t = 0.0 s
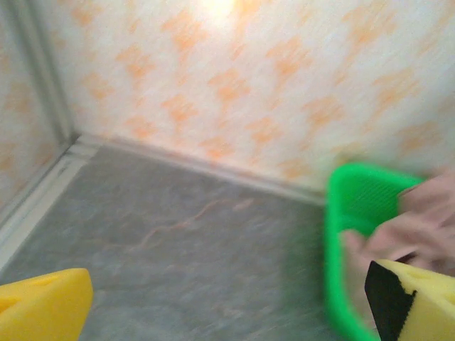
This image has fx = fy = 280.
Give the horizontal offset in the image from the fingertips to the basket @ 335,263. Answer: That's 0.126 m to the right.
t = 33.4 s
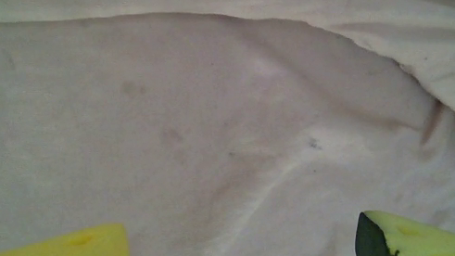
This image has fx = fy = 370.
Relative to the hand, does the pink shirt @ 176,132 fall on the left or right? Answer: That's left.
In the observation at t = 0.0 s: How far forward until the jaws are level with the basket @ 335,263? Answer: Roughly 0.176 m ahead of the tips.
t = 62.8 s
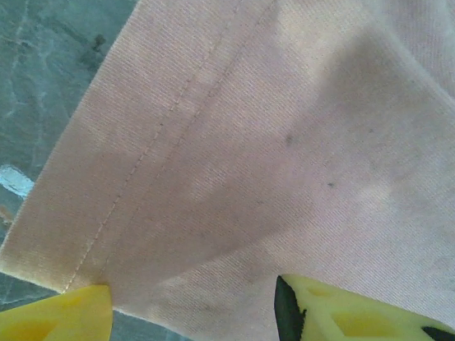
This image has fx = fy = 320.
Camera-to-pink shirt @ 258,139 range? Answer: Depth: 0.097 m.
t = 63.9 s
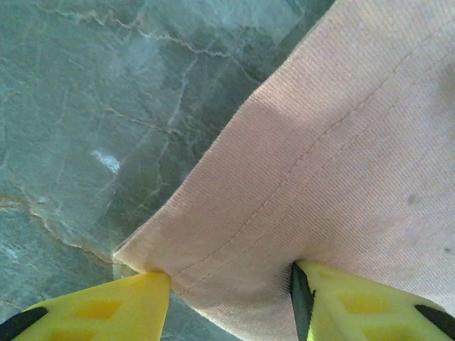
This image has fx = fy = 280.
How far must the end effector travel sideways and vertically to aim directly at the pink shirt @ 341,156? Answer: That's 0.032 m to the right and 0.041 m up.
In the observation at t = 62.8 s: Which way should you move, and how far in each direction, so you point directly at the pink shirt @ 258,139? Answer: Approximately 0.020 m to the right and 0.039 m up.
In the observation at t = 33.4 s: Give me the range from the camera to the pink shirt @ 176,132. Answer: Roughly 0.181 m from the viewpoint.
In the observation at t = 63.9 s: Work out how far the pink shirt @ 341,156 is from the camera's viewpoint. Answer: 0.080 m, roughly.
